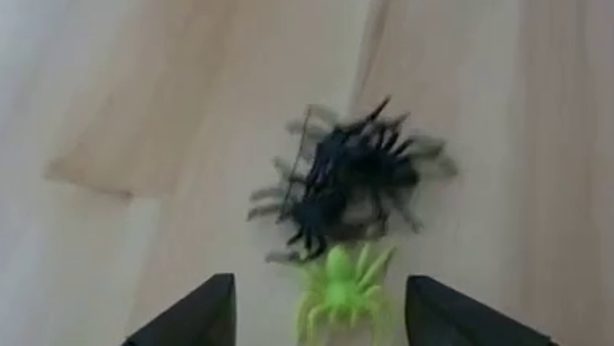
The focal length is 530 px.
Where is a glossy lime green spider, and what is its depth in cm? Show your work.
Pixel: (343, 294)
Opposite edges: (300, 298), (389, 303)
Size in the image = √((389 - 300)² + (303 - 298)²) = 89 px
Actual size ≈ 2.2 cm
Distance from the camera = focal length · actual size / size in the image = 530 · 2.2 / 89 = 13.1 cm
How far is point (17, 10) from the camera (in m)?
0.190
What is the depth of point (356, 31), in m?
0.160
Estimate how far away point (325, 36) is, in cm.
16.1
